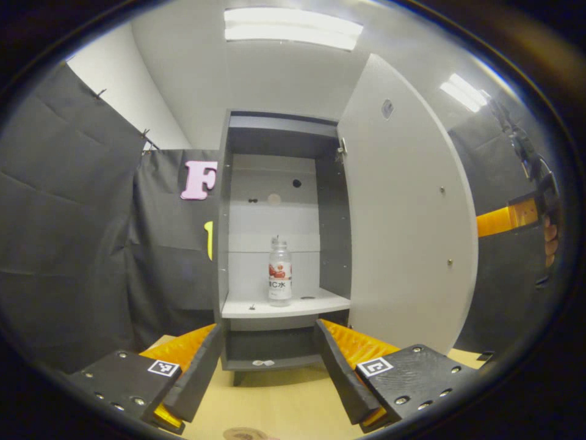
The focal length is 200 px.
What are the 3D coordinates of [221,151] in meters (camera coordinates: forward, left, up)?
(0.474, 0.190, 0.214)

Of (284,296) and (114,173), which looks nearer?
(284,296)

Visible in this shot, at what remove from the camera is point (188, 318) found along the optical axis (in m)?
0.84

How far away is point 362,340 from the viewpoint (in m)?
0.10

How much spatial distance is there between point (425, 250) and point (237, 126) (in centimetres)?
61.6

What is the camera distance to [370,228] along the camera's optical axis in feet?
1.44

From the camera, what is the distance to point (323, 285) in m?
0.72

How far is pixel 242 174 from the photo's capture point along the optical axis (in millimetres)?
777

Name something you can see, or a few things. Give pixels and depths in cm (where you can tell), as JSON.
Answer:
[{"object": "door", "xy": [411, 214], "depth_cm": 31.0}, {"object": "grey cabinet", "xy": [282, 131], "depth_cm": 58.0}, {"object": "clear bottle", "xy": [279, 272]}, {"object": "wooden table", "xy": [282, 397]}, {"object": "round coaster", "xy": [246, 434]}]

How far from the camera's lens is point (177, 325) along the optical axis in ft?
2.67

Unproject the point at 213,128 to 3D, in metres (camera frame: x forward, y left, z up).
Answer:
(2.584, 1.200, 1.653)

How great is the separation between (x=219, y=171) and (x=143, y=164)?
1091mm

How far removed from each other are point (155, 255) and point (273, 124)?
37.75 inches

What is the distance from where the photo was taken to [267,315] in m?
0.43

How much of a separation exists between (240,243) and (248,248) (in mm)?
39

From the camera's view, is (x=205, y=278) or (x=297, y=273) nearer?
(x=297, y=273)

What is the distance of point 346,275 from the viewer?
56.3 cm

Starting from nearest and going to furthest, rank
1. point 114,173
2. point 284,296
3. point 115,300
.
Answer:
point 284,296 → point 115,300 → point 114,173
